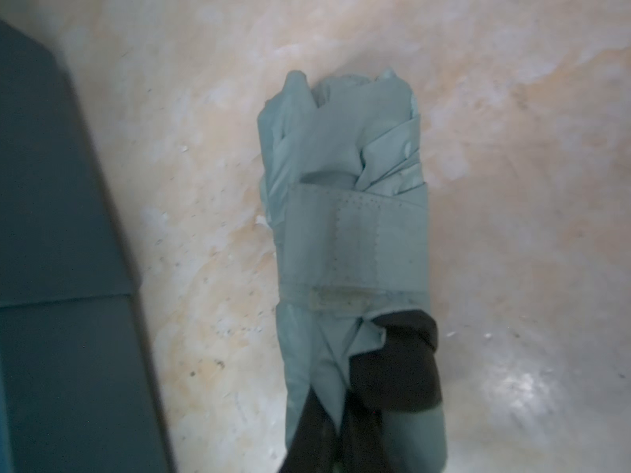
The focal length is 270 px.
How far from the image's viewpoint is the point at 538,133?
4.69 inches

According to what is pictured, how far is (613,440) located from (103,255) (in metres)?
0.266

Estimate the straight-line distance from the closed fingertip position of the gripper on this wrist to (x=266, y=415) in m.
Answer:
0.072

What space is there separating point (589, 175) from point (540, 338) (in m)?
0.071

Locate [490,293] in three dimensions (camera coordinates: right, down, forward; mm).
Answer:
(81, 25, 120)

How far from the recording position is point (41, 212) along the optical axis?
0.498ft

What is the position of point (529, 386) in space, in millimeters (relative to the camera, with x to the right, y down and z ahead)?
(93, 61, 112)

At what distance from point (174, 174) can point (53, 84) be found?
0.384 ft

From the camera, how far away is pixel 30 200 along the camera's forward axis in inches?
5.90

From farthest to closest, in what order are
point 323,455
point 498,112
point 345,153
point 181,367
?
point 181,367
point 498,112
point 345,153
point 323,455

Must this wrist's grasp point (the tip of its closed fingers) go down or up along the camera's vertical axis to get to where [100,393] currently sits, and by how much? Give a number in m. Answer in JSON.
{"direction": "down", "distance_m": 0.026}

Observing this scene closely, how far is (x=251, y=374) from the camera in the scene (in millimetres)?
151

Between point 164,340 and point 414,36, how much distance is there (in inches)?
8.73

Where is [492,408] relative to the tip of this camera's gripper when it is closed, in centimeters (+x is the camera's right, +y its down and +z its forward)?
(7.4, 2.2, 2.0)

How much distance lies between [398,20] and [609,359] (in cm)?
18.0

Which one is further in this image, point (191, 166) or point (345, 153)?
point (191, 166)

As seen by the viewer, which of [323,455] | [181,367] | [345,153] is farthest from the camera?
[181,367]

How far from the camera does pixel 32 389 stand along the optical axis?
118 millimetres

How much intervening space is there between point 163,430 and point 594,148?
0.869 ft

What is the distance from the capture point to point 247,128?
0.547 ft

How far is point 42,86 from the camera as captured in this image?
7.52 inches

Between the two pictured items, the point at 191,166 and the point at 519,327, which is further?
the point at 191,166

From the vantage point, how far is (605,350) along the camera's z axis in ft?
0.346

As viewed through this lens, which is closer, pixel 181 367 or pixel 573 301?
pixel 573 301

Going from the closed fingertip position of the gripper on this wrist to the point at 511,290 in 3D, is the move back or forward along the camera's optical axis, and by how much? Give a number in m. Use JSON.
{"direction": "forward", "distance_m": 0.021}

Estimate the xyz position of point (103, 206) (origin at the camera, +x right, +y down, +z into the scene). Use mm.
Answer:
(-144, -19, 186)

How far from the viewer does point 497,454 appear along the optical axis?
11.4 centimetres
